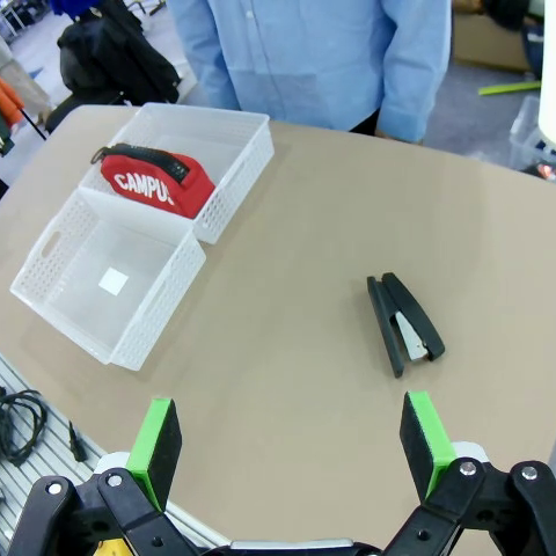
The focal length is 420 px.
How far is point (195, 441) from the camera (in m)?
0.483
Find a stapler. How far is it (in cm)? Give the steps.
Pixel: (397, 312)
Endpoints: (379, 328), (425, 314)
Apparent size = √((425 − 379)² + (328 − 314)²) = 48 px
Physical size ≈ 5.4 cm
Distance = focal length × physical size ÷ apparent size = 420 × 5.4 ÷ 48 = 47.2 cm
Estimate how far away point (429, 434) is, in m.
0.110
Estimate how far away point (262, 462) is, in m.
0.451
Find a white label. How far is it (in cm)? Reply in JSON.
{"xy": [112, 283], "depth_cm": 63.4}
